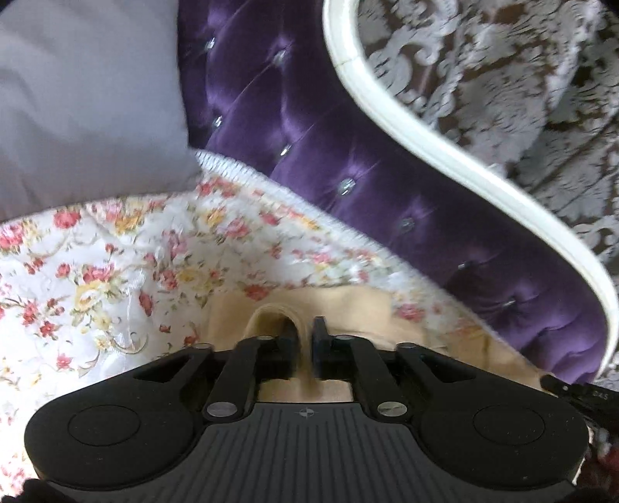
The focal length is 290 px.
Which one is less deep in the scene, the tufted purple headboard at pixel column 310, row 136 or the beige garment at pixel column 348, row 306? Answer in a sentence. -> The beige garment is the nearer one.
what depth is the grey pillow at pixel column 85, row 97 at
Use centimetres. Tell me briefly. -> 14.3 cm or so.
How far away from the viewer does the spot at pixel column 197, row 79 sit? Use centimetres. Tell me briefly. -> 29.1 cm.
Is the floral bedspread at pixel column 116, row 271 located more distant from the camera compared to the spot at pixel column 358, row 137? (Y/N) -> N
Which is the more faraway one, the spot at pixel column 347, row 219 or the spot at pixel column 190, row 214? Answer in a sentence. -> The spot at pixel column 347, row 219 is further.
